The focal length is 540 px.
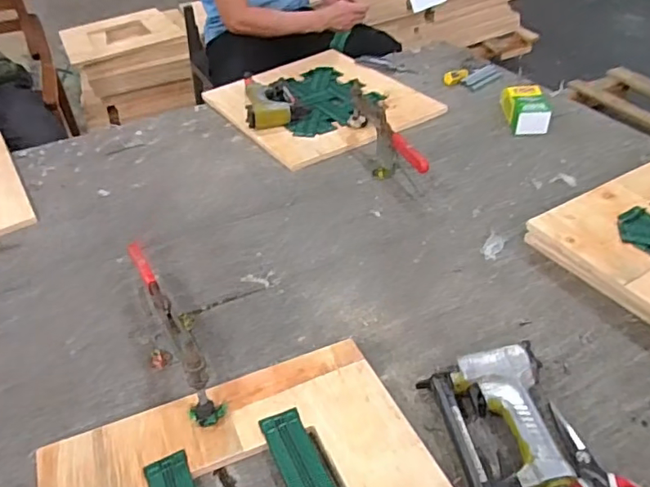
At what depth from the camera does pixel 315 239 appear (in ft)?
2.92

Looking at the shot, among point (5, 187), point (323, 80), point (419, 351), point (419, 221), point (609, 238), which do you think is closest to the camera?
point (419, 351)

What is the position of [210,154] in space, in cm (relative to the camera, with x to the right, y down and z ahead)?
(-24.4, -18.9, 113.0)

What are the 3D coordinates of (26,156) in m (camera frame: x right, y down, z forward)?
(-0.648, -0.189, 1.130)

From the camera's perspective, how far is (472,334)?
726mm

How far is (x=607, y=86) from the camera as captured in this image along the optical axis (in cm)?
216.9

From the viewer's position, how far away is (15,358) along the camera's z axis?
2.312 feet

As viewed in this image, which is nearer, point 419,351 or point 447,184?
point 419,351

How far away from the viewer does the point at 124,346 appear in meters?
0.72

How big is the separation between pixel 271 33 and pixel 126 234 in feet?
3.02

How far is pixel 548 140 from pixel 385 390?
69.7 cm

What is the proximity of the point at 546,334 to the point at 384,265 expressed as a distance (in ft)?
0.81

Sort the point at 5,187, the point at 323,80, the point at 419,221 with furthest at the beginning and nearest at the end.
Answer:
the point at 323,80
the point at 5,187
the point at 419,221

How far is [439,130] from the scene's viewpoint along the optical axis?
3.813 feet

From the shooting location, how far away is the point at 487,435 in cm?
60.2

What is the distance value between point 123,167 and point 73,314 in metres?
0.42

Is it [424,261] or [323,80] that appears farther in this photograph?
[323,80]

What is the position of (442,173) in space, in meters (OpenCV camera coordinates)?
(0.224, -0.133, 1.052)

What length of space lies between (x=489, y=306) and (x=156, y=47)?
1.76 metres

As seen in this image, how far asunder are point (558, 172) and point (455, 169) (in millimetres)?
181

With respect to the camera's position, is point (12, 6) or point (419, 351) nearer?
point (419, 351)

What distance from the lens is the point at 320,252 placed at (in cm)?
86.2

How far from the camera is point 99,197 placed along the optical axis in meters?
1.00
